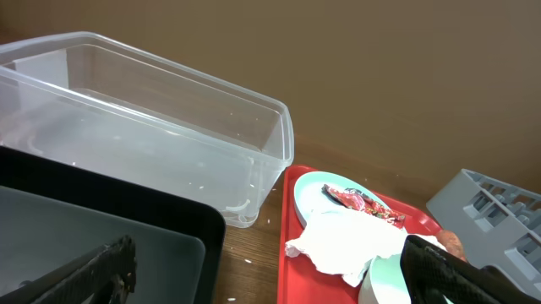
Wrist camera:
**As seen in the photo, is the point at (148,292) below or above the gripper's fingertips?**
Below

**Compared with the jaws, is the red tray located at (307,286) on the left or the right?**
Right

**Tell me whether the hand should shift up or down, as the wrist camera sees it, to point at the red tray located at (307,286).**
Down

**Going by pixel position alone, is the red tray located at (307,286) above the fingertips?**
No

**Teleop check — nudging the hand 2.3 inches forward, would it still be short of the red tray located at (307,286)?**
Yes

